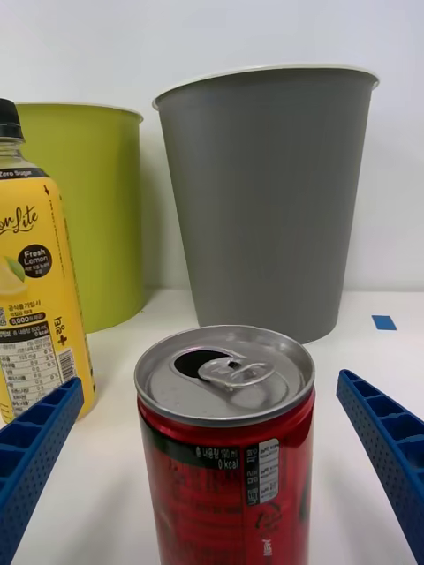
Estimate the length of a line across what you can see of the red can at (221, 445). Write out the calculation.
True span ≈ 4.7 cm
Endpoints: (143, 445), (312, 445)
Apparent span = 312 − 143 = 169 px
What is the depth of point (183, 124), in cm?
28.1
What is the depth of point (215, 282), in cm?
32.7
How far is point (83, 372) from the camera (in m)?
0.240
